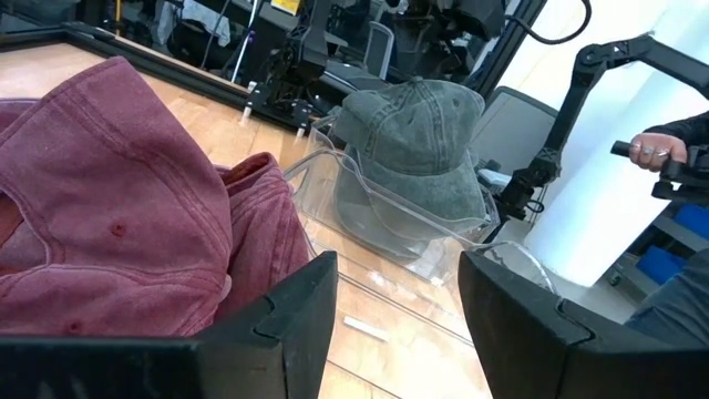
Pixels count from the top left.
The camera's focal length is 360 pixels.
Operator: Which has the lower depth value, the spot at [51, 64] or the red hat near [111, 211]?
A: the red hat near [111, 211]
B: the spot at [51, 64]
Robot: A
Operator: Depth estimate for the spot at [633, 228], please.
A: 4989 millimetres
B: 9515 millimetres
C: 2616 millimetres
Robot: C
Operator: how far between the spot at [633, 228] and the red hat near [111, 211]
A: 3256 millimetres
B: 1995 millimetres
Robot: A
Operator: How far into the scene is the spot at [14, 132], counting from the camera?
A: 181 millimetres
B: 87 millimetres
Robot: A
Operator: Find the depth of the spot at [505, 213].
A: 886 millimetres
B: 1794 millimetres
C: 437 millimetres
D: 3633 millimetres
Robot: A
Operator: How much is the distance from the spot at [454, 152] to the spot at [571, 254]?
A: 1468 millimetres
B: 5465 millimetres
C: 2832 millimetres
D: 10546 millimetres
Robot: C
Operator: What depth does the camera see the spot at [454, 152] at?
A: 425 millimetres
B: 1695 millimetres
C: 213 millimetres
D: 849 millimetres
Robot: A
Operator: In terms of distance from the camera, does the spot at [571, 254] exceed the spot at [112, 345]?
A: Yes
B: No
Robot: A
